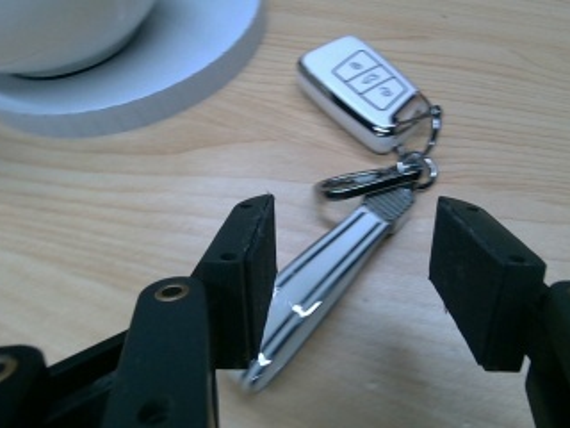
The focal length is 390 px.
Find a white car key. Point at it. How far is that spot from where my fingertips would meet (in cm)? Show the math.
Where the fingertips would meet: at (354, 236), depth: about 11.2 cm
White car key: at (351, 82), depth: about 17.3 cm
Ahead = object depth - fingertip depth = 17.3 - 11.2 = 6.1 cm
Right of the fingertips: about 0.4 cm
Down from the fingertips: about -6.5 cm
Distance = sqrt(ahead^2 + right^2 + down^2) = sqrt(6.1^2 + 0.4^2 + (-6.5)^2) = 8.9 cm
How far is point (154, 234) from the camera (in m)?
0.155
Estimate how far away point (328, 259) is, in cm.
12.8
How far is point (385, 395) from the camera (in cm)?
12.1
